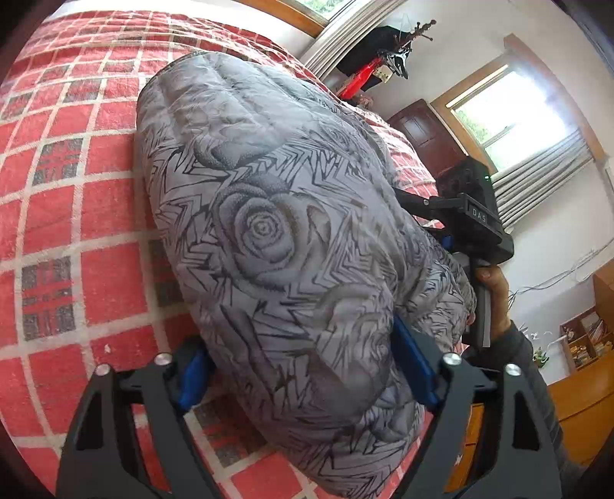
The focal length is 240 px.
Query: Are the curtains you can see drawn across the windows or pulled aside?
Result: They are pulled aside, letting daylight in.
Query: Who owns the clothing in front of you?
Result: I can't tell from the photo.
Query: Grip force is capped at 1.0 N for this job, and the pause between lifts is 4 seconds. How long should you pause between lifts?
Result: I should pause for 4 seconds between lifts.
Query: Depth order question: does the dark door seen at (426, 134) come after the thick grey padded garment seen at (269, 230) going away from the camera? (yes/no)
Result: Yes
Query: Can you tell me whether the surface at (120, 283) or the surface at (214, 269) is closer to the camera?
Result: surface at (214, 269)
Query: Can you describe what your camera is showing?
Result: A grey padded garment with a rose pattern lies on a red plaid cover in a bright room, with a hand holding a black device beside it.
